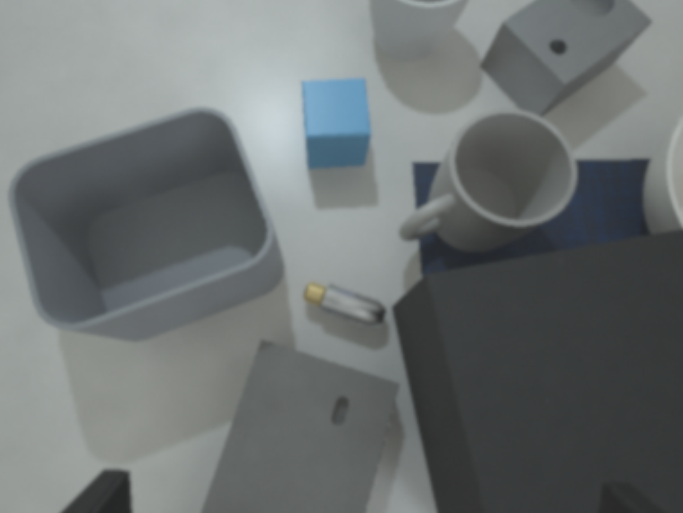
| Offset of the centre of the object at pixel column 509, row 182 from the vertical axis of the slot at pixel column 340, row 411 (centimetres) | 17.1 |
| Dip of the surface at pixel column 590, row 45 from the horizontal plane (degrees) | 0 |
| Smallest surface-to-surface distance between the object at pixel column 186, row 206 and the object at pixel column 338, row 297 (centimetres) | 1.9 |
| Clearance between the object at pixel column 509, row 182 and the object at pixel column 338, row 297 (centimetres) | 4.2 |
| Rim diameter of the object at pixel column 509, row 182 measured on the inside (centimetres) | 6.8 |
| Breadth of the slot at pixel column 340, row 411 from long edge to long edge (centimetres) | 0.8 |
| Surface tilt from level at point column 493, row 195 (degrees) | 0 |
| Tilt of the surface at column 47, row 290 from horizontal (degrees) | 90 |
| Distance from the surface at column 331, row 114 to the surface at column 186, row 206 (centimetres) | 12.1 |
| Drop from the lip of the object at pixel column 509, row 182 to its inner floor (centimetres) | 6.0 |
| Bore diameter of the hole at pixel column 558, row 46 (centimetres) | 1.3 |
